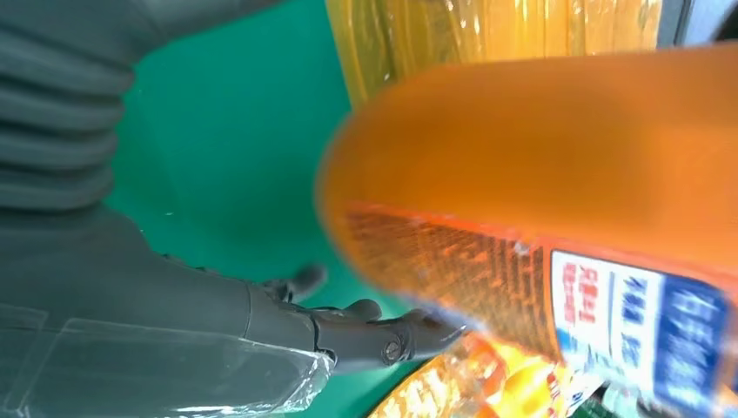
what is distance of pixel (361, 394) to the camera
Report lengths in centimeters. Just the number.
33.3
